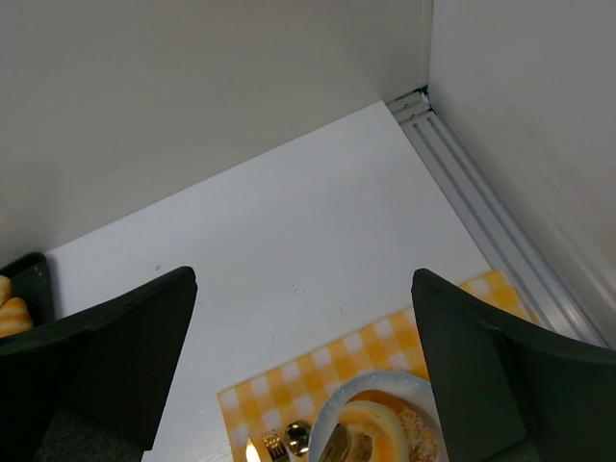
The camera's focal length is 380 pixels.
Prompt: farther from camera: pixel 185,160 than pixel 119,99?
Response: Yep.

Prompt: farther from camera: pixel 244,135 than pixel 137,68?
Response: Yep.

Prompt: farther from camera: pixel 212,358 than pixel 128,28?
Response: Yep.

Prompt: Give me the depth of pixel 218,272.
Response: 66 cm.

